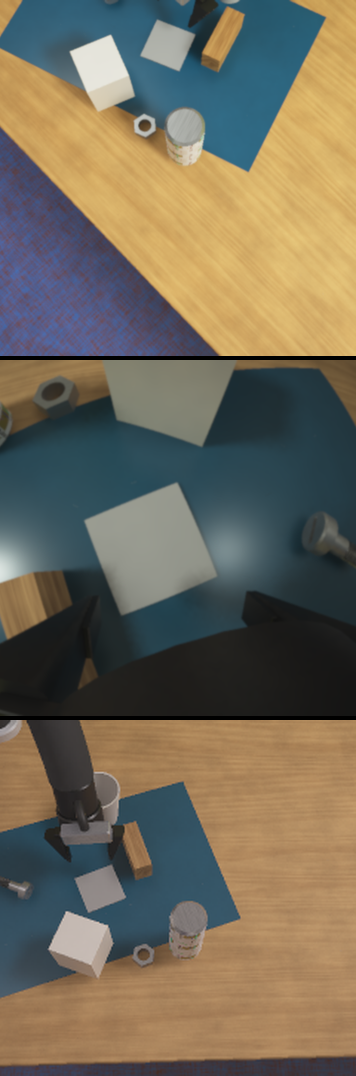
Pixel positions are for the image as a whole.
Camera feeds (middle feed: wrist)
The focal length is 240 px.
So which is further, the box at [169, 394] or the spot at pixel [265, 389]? spot at pixel [265, 389]
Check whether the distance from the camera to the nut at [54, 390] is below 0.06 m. No
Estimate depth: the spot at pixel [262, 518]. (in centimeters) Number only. 16.9
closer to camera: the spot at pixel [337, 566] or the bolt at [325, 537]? bolt at [325, 537]
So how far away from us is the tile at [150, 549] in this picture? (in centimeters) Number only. 15.4
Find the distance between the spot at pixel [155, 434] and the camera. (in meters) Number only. 0.166
